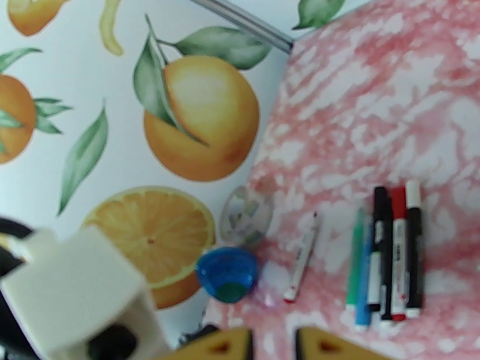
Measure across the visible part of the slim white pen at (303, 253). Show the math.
Physical size ≈ 13.0 cm
Edge pixels: (287, 302), (317, 213)
Size in the image = √((317 − 287)² + (302 − 213)²) = 94 px
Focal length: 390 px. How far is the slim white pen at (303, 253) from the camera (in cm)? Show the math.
Distance = focal length × physical size / size in the image = 390 × 13.0 / 94 = 53.9 cm
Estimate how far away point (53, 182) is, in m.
0.667
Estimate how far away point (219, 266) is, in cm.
58.1
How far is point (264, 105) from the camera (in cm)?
89.4
